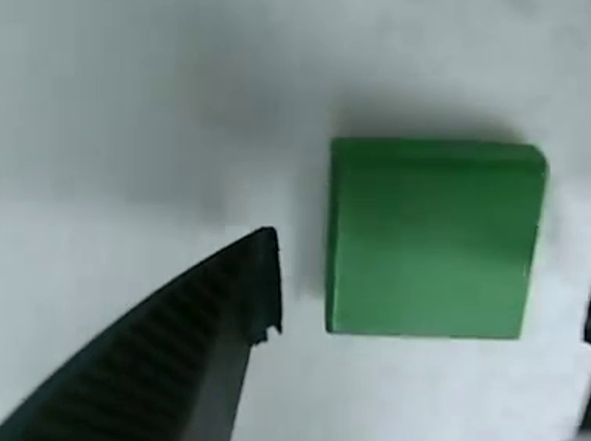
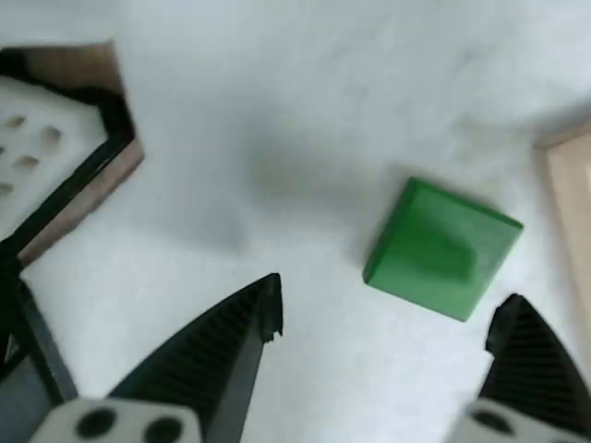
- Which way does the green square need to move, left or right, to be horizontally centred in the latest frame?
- Left.
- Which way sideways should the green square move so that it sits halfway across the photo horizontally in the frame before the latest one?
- Left.
